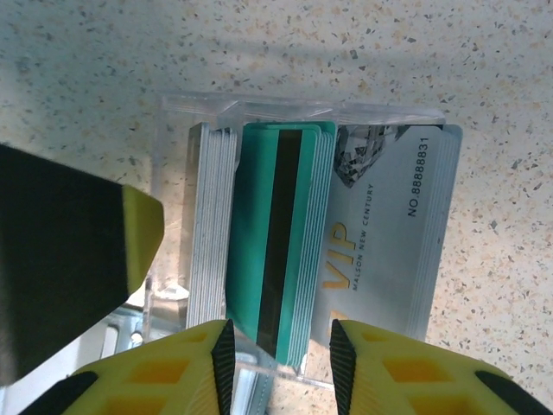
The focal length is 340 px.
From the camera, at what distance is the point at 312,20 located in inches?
6.40

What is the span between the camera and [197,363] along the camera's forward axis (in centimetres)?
6.6

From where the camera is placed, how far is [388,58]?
0.537 ft

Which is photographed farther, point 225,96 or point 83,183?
point 225,96

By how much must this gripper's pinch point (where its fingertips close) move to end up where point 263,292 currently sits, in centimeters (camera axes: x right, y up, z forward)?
(-0.6, 0.4, 3.2)

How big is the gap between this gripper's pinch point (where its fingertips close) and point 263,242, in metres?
0.040

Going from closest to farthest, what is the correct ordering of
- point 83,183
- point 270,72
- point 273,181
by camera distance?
point 83,183, point 273,181, point 270,72

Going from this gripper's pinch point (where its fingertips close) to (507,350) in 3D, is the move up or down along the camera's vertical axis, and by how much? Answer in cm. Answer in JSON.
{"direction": "down", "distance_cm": 4.1}

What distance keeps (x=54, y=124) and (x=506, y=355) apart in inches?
10.69

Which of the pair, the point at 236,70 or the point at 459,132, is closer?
the point at 459,132

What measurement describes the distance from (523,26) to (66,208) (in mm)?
206

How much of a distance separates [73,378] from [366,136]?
10.5 cm

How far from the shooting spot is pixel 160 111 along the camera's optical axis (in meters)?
0.171

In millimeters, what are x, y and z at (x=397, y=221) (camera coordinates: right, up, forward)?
(39, -3, 109)

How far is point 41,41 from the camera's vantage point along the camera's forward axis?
168mm

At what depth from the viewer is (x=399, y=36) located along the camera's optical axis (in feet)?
0.532

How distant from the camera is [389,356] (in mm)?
69

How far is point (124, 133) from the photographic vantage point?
173 millimetres

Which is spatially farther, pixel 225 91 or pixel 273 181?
pixel 225 91

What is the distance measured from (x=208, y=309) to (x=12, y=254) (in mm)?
69

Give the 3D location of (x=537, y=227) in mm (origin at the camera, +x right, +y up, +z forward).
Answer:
(134, -9, 172)

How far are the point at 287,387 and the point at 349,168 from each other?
13.5cm

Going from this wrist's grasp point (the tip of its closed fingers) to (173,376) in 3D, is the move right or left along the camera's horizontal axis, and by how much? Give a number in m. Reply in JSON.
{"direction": "left", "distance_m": 0.023}

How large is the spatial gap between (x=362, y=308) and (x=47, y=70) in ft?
0.618

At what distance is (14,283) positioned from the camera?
80 millimetres

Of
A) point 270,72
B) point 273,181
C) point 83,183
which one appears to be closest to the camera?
point 83,183

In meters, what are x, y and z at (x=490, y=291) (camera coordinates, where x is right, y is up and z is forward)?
(0.113, -0.043, 0.178)
